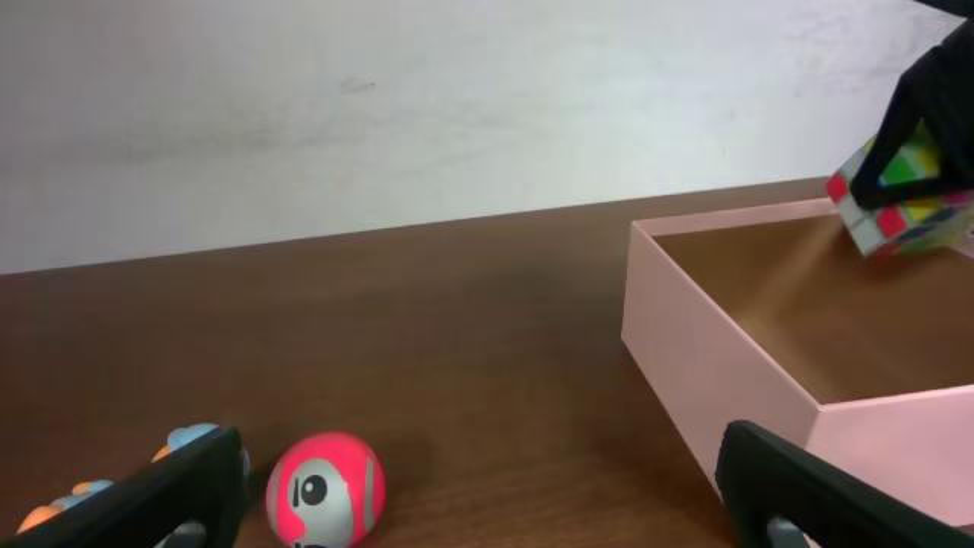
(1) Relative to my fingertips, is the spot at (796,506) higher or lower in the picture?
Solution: lower
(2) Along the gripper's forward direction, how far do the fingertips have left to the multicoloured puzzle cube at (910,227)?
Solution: 7.3 inches
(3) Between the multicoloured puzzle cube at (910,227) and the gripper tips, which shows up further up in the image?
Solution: the multicoloured puzzle cube at (910,227)
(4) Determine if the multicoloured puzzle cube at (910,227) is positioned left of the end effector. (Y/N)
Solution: N
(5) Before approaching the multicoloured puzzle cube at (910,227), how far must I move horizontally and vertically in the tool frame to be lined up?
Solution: right: 9.2 inches; down: 0.9 inches
